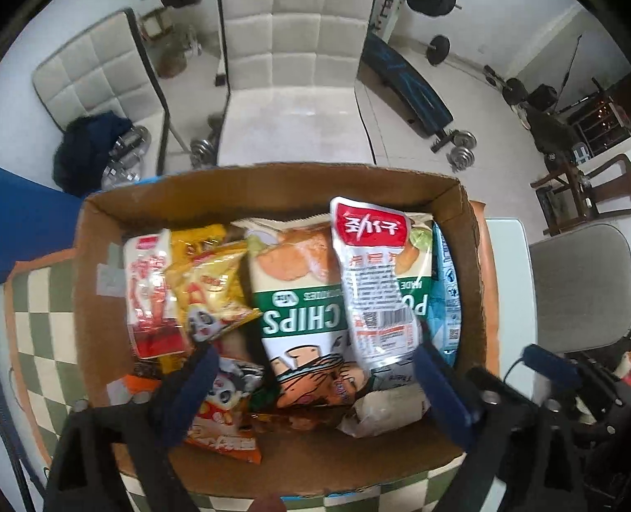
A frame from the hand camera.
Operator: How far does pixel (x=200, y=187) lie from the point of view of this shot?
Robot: Depth: 175 mm.
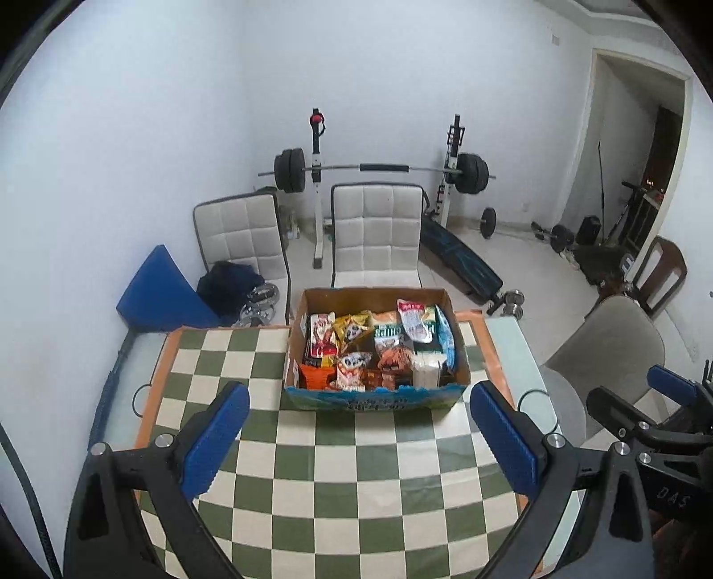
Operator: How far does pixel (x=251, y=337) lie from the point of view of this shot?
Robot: Depth: 650 mm.
